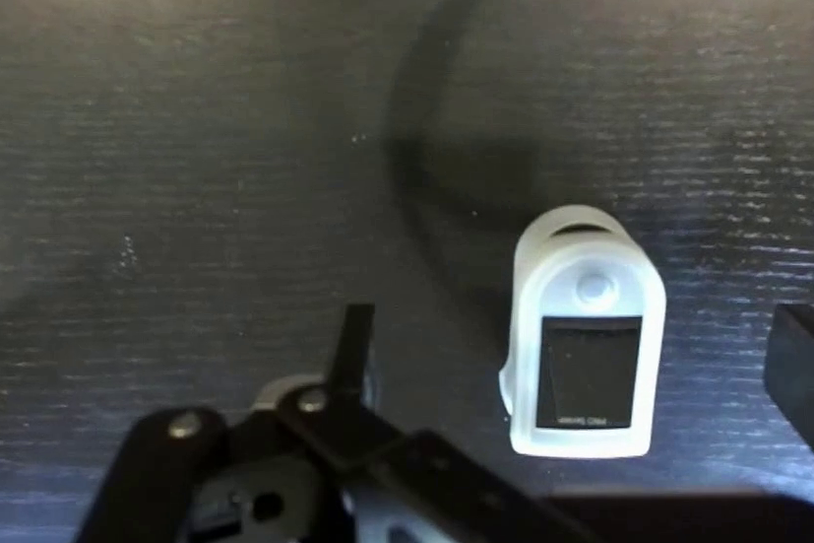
More than 8.3 centimetres wide: is that true of the oximeter? Yes or no? -> No.
Find the depth of the oximeter. Answer in cm. Number only. -> 16.3
